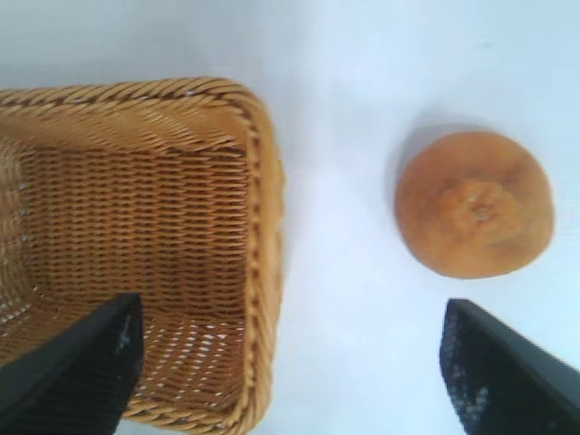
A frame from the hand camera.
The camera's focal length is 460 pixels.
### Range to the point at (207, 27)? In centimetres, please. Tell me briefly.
The point at (207, 27) sits 32.6 centimetres from the camera.

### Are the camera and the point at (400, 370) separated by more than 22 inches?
No

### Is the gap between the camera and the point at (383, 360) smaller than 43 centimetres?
Yes

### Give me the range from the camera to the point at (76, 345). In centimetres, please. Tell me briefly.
The point at (76, 345) is at a depth of 8.9 centimetres.

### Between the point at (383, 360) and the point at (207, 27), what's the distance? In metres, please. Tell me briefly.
Taking depth into account, the point at (383, 360) and the point at (207, 27) are 0.256 metres apart.

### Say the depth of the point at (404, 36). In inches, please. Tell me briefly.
In camera coordinates, the point at (404, 36) has a depth of 11.4 inches.

